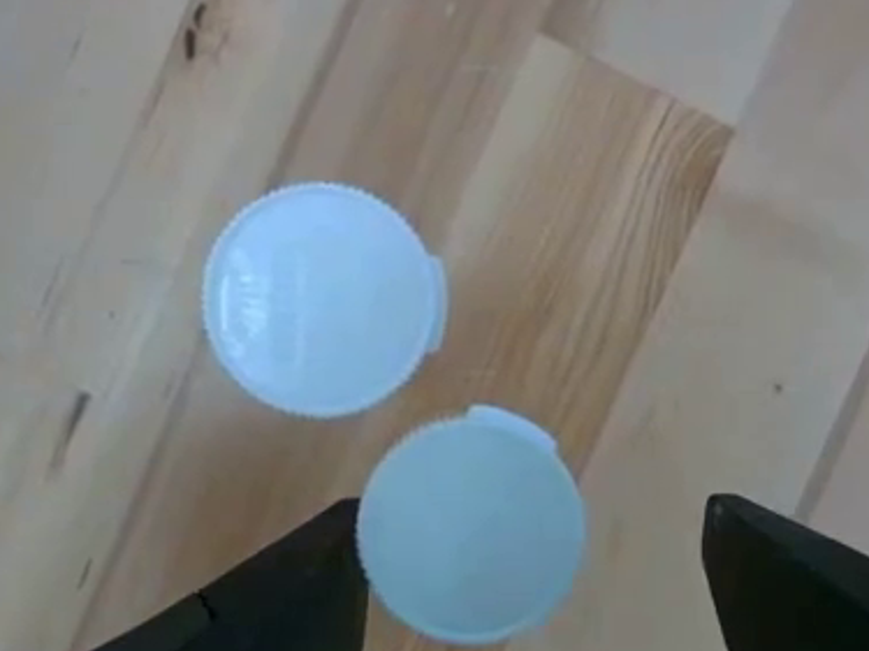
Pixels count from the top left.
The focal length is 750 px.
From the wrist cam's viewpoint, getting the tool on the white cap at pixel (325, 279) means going up.
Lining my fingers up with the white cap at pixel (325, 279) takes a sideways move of 26 millimetres to the left.
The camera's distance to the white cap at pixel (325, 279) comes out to 85 millimetres.
